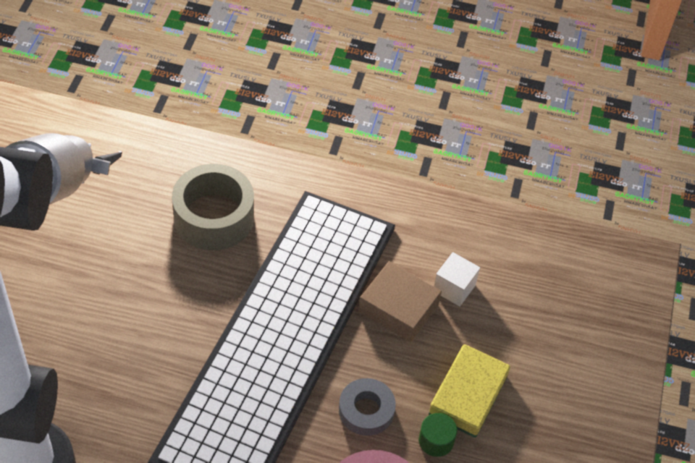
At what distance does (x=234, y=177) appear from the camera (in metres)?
1.620

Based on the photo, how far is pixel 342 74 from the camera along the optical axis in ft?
8.979

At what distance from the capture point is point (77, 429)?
145.0cm

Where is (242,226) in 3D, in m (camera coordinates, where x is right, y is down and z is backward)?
(-0.134, -0.007, -1.595)

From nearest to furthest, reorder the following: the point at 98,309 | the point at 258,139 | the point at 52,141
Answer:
the point at 52,141, the point at 98,309, the point at 258,139

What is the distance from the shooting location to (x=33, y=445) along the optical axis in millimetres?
1317

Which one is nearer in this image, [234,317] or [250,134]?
[234,317]

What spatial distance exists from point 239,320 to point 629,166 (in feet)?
4.396

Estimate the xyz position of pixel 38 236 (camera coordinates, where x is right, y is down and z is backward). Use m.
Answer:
(-0.397, 0.006, -1.607)

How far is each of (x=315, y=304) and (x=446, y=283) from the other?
0.545ft

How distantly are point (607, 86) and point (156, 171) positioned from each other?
1.383 meters

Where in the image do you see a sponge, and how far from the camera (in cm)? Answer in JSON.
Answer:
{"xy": [470, 389], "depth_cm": 148.1}

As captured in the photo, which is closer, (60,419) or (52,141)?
(52,141)

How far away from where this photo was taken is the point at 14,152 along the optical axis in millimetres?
1196

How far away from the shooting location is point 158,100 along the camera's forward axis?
8.733 ft

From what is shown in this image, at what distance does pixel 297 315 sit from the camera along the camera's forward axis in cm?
153.9

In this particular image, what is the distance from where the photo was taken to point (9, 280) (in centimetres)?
156.5

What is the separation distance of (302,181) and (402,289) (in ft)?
0.758
